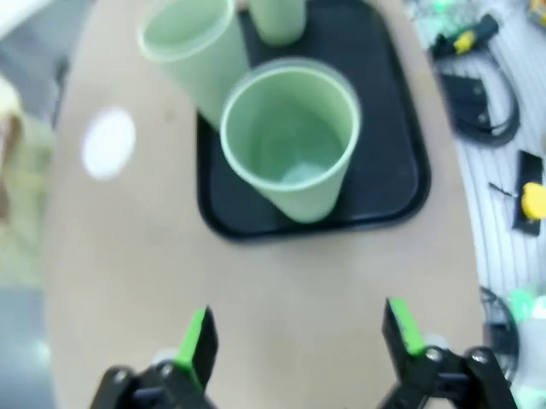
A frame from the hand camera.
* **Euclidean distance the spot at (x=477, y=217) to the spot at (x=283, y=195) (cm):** 43
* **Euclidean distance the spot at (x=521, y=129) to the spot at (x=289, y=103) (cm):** 53
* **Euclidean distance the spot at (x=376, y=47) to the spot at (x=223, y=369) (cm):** 46
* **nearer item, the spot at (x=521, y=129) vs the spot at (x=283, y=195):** spot at (x=283, y=195)
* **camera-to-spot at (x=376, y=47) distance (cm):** 36
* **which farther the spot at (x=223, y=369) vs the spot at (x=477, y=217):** spot at (x=477, y=217)
